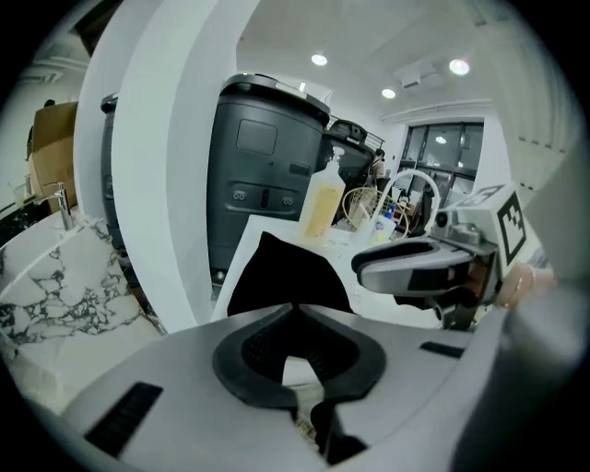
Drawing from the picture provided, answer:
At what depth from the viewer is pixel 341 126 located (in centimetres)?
86.7

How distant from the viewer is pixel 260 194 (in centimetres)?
60.1

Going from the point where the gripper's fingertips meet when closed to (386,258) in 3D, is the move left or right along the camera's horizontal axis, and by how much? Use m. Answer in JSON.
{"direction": "right", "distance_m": 0.076}

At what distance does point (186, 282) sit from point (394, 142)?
7978 millimetres

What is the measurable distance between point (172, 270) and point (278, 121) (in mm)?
680

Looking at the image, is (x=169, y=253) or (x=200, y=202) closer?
(x=169, y=253)

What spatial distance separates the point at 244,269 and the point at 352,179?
3.776 feet

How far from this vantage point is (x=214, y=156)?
47.6 centimetres

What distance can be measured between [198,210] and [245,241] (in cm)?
26.1

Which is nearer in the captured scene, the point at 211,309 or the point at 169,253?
the point at 169,253

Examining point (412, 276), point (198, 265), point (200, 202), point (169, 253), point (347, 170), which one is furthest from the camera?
point (347, 170)

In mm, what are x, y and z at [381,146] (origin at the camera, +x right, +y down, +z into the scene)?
(4086, -4265, 5291)

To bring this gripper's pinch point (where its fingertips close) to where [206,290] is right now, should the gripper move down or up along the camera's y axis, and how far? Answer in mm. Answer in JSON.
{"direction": "down", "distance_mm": 227}

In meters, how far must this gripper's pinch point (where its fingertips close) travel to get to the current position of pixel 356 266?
0.060

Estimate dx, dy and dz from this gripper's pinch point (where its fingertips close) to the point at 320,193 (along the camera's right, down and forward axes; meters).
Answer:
(0.065, -0.177, 0.277)

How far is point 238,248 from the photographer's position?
0.314 meters

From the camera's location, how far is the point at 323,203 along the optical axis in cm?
40.5

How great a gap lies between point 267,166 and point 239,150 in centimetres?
13.5

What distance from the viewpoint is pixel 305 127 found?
539mm

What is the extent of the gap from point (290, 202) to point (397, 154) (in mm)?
7157

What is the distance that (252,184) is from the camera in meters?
0.569

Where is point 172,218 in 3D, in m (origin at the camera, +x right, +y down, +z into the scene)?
(-0.320, -0.047, 0.295)

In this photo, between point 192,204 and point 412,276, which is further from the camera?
point 192,204

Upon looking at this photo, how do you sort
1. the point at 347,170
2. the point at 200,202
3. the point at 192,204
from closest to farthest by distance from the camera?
the point at 192,204 < the point at 200,202 < the point at 347,170

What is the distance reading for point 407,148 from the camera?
182.49 inches

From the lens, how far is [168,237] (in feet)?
0.974

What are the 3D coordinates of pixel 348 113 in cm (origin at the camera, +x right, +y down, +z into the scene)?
(219.6, -506.1, 444.6)
